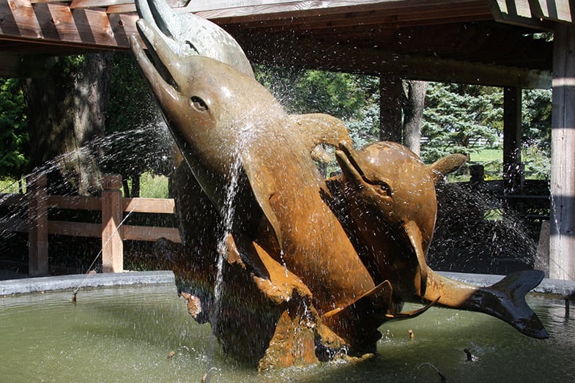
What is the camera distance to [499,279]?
267 inches

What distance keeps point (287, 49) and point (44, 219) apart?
4.21 metres

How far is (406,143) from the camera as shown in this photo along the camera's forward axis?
19646mm

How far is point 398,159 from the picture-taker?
4305mm

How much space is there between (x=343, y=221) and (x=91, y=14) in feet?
15.7

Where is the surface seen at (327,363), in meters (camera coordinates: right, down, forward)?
(0.25, 1.09, 4.66)

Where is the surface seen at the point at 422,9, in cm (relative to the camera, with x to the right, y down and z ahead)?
(133, -181, 727)

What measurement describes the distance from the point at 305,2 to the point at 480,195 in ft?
23.9

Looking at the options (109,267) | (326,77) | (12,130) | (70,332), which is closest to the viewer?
(70,332)

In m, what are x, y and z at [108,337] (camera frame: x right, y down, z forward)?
(-1.37, 1.12, 5.61)

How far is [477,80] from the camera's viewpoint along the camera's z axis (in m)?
14.5

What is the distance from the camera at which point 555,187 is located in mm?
7313

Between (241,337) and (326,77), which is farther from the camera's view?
(326,77)

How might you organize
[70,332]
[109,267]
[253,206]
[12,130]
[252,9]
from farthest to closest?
[12,130]
[109,267]
[252,9]
[70,332]
[253,206]

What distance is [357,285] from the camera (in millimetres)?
4602

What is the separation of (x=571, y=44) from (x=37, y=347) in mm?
5658

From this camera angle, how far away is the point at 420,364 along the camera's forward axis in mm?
4801

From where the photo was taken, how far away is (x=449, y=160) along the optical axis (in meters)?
4.43

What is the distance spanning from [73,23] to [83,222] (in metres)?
3.81

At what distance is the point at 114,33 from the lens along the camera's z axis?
813 cm

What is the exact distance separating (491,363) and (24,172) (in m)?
14.6

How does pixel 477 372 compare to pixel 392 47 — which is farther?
pixel 392 47
